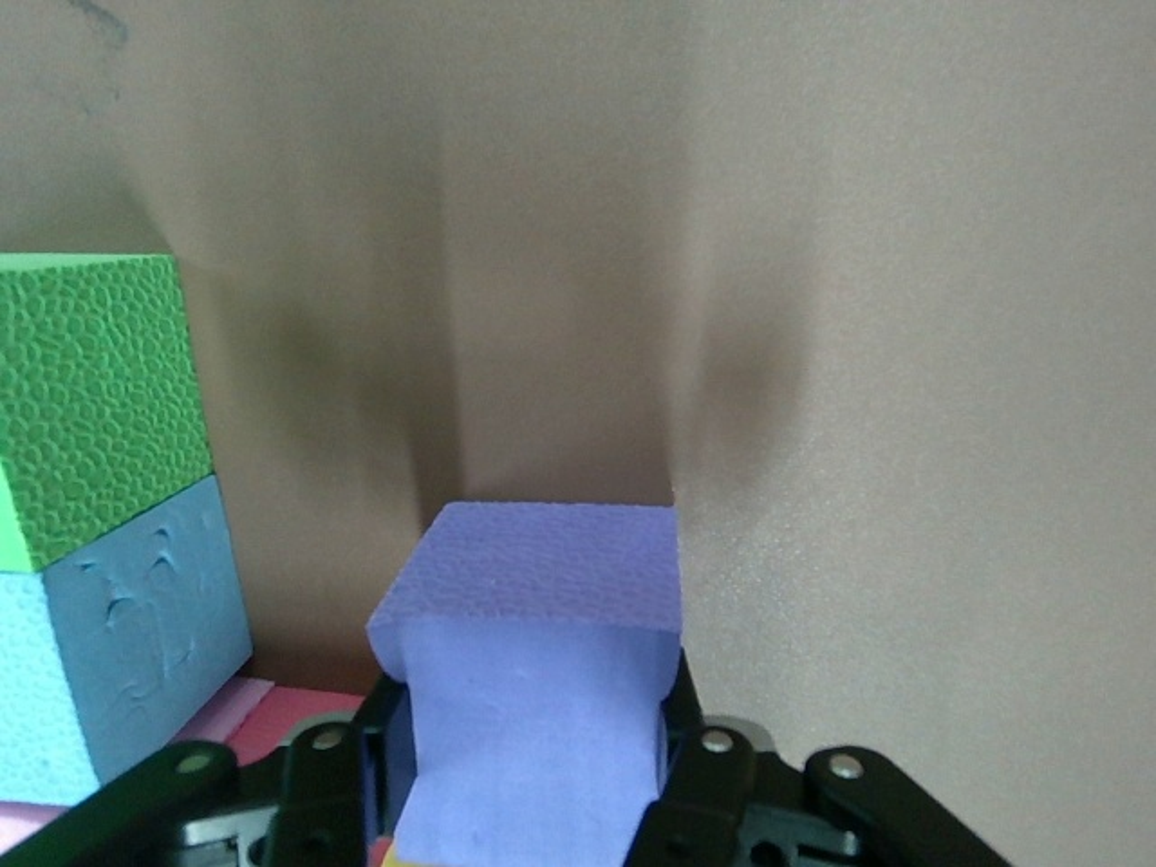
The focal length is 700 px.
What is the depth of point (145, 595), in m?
0.170
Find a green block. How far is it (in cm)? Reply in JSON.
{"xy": [102, 423], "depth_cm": 15.6}
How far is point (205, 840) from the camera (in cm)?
10.2
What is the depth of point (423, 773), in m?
0.139
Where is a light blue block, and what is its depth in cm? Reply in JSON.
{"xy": [127, 633], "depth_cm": 16.4}
